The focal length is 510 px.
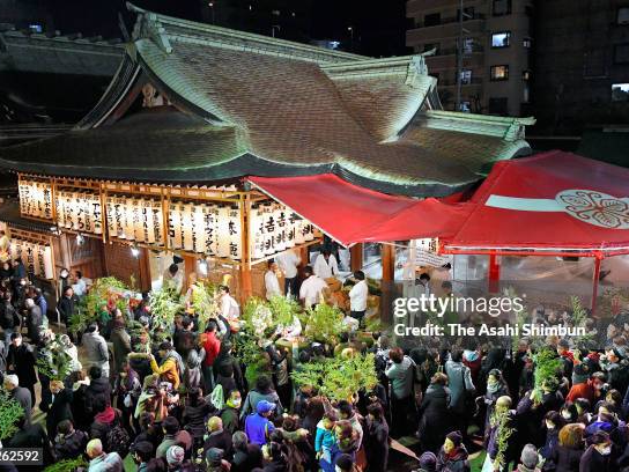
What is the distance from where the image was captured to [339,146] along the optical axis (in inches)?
504

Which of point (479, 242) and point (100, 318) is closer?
point (479, 242)

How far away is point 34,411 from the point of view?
33.9 ft

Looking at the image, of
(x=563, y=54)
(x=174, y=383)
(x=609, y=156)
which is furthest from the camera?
(x=563, y=54)

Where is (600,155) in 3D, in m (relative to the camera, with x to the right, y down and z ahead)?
(13.99, -3.93, 24.90)

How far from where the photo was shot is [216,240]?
1098 centimetres

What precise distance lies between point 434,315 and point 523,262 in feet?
28.6

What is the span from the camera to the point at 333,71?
56.8 feet

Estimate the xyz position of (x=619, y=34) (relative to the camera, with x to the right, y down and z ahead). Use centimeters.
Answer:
(2039, -1350, 3409)

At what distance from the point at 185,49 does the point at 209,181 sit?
5.31 meters

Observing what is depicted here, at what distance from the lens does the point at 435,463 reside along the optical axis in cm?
558

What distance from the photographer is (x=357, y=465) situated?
271 inches

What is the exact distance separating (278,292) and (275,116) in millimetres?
4525

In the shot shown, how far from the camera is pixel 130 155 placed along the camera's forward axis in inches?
478

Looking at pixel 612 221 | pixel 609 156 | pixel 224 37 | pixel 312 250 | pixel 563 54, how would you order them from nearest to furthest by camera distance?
pixel 612 221, pixel 224 37, pixel 312 250, pixel 609 156, pixel 563 54

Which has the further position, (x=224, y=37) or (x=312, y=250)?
(x=312, y=250)

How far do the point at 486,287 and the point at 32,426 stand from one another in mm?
12073

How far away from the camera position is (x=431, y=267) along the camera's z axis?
1527 cm

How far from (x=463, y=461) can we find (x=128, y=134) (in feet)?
37.8

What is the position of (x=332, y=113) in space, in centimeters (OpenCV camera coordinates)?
(52, -354, 1482)

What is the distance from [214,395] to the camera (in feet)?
27.0

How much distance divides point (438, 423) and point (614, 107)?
3360 cm

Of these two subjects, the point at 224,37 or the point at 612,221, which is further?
the point at 224,37
